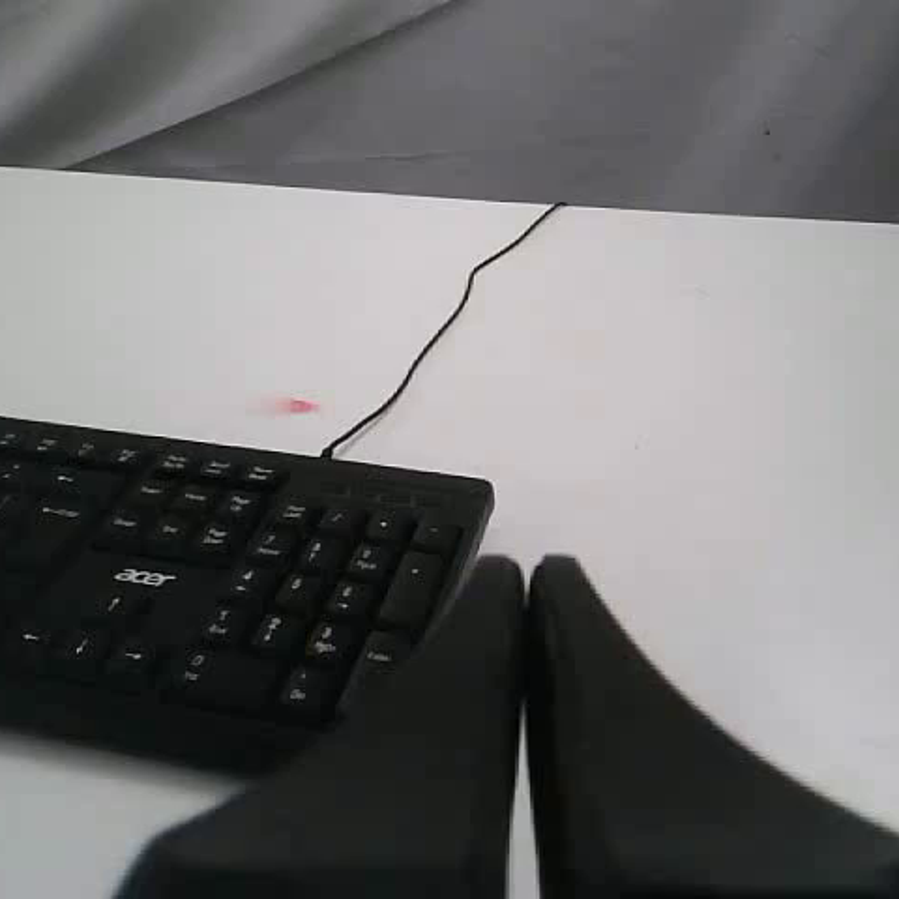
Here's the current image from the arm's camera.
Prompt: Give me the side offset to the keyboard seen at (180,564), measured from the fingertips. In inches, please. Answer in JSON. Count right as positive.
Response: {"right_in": -5.0}

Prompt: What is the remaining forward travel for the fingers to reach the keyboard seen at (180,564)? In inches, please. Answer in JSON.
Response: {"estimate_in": 8.3}

